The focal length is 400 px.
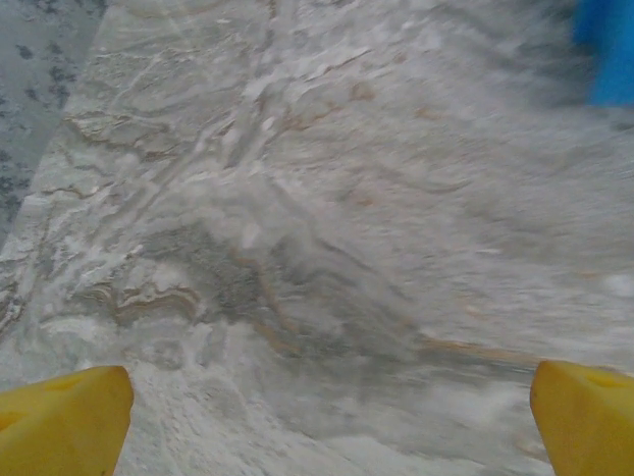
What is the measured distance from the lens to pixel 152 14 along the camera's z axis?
13.03 inches

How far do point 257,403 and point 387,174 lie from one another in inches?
5.25

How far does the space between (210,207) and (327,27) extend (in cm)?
14.8

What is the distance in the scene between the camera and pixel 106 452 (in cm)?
8.5

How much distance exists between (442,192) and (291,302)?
9.6cm

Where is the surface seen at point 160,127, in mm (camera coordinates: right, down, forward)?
(-108, -76, 276)

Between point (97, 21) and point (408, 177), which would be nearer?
point (408, 177)

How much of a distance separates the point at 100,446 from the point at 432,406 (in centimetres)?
13.0

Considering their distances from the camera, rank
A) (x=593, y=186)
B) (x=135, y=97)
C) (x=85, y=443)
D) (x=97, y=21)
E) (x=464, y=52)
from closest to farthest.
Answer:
(x=85, y=443) < (x=593, y=186) < (x=464, y=52) < (x=135, y=97) < (x=97, y=21)

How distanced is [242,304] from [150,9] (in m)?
0.278

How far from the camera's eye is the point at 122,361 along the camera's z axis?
0.215m

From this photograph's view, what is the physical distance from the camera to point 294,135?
243 millimetres

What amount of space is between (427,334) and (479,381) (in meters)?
0.028

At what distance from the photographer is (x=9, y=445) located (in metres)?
0.062

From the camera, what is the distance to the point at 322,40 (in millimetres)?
268

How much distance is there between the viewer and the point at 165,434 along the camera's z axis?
0.193 m

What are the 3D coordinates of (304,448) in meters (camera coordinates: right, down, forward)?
(-0.006, 0.093, 0.175)

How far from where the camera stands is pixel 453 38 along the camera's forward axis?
0.241m

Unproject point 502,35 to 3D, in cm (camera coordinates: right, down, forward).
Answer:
(10.9, -12.0, 23.2)

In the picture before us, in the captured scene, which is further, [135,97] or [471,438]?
[135,97]

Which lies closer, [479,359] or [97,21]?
[479,359]

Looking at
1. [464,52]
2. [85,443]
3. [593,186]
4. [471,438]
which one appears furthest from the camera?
[464,52]

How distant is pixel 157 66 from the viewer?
0.302 meters
